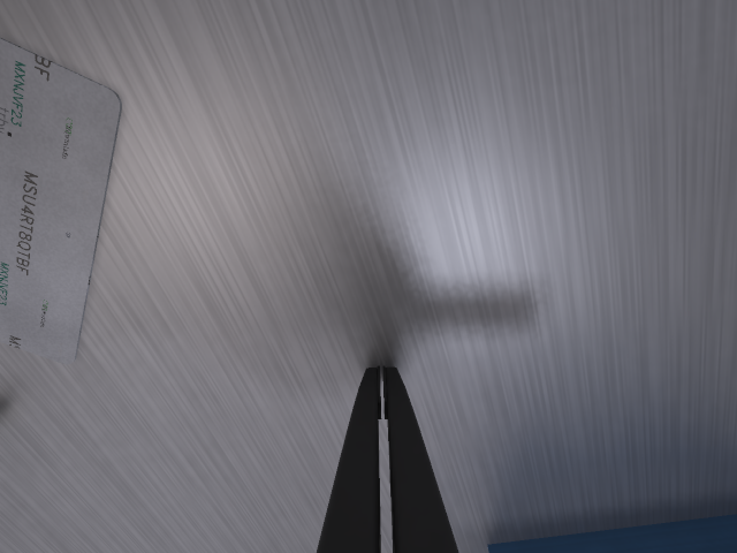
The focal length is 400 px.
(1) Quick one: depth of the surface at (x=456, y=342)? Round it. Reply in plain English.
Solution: I'd say 0.12 m.
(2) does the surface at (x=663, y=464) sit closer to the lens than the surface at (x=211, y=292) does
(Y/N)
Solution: N
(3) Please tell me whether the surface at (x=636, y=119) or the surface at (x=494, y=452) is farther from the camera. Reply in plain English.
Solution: It's the surface at (x=494, y=452).
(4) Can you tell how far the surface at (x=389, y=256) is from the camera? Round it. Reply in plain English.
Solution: Estimated at 0.11 m.
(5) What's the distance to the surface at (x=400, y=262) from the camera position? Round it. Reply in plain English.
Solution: The surface at (x=400, y=262) sits about 0.11 m away.
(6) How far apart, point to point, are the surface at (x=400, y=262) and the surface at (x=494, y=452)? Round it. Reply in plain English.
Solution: My estimate is 0.08 m.
